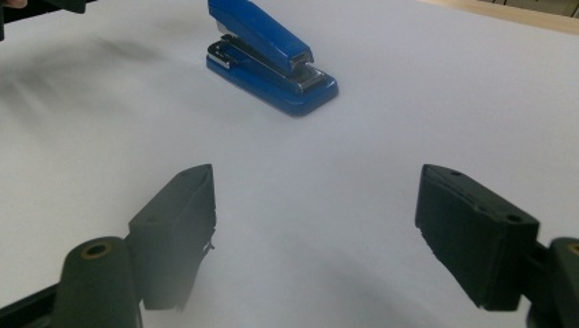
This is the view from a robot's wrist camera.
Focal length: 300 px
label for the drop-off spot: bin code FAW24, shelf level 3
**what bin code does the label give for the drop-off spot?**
FAW24

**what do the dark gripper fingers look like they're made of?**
they look like they're made of black plastic.

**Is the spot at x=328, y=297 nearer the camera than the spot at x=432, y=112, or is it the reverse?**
The spot at x=328, y=297.

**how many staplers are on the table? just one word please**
one

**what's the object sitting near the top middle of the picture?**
a blue stapler

